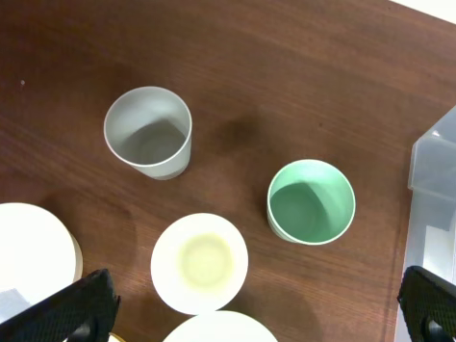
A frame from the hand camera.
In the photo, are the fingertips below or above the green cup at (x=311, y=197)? Below.
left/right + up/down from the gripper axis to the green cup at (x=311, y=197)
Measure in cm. 5.5 cm right, 10.4 cm down.
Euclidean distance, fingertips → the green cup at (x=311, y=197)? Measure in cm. Approx. 26.1 cm.
